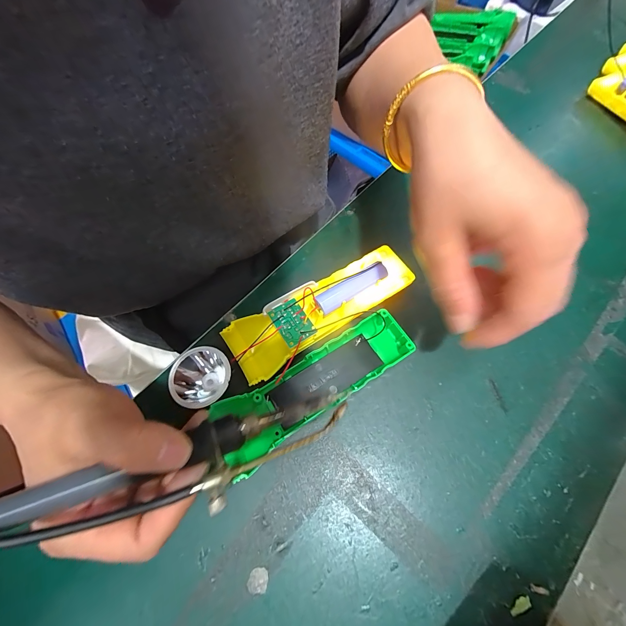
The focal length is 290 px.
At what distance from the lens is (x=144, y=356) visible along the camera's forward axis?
335 millimetres

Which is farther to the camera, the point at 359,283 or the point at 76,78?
the point at 359,283

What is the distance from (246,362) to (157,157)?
154 mm

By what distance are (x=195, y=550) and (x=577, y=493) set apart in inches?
10.54

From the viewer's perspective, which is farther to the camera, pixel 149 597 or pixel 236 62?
pixel 149 597

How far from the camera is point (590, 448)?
8.27 inches

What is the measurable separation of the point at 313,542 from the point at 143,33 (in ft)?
1.002

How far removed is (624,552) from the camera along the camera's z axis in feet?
0.616

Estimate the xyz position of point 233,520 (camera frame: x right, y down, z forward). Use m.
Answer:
(-0.055, 0.145, 0.199)

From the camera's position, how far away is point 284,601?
0.597ft

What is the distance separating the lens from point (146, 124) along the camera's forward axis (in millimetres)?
159

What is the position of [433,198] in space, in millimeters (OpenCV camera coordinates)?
(62, -59, 147)

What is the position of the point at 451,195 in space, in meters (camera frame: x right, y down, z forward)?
(0.068, -0.057, 0.140)

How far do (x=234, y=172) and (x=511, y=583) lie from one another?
32.5cm

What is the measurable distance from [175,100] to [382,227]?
0.733 ft

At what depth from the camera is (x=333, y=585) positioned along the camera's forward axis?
7.29 inches

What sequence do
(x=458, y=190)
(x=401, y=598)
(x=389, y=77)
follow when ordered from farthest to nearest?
1. (x=389, y=77)
2. (x=401, y=598)
3. (x=458, y=190)

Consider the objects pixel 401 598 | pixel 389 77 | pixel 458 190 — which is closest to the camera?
pixel 458 190

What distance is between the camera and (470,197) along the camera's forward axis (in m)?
0.136

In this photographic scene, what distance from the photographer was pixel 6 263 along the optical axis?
0.605 feet

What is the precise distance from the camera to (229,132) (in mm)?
173

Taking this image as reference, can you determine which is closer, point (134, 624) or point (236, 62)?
point (236, 62)

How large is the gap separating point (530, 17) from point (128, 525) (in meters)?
1.160
